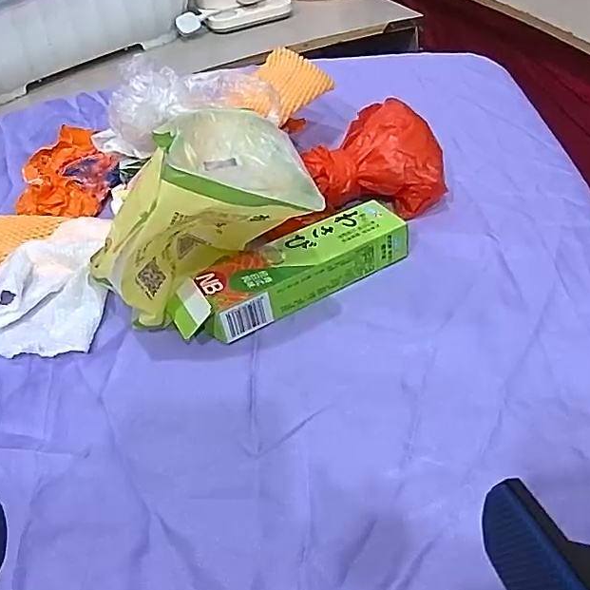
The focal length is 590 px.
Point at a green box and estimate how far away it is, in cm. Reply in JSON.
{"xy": [305, 271], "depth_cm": 36.7}
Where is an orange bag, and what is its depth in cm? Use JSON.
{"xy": [381, 161], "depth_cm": 41.5}
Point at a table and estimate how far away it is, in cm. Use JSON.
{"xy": [238, 508], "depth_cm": 29.6}
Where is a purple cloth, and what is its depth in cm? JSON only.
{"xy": [476, 366], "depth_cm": 33.2}
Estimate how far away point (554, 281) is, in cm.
36.5
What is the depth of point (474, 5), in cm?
75.0
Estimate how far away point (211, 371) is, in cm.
36.0
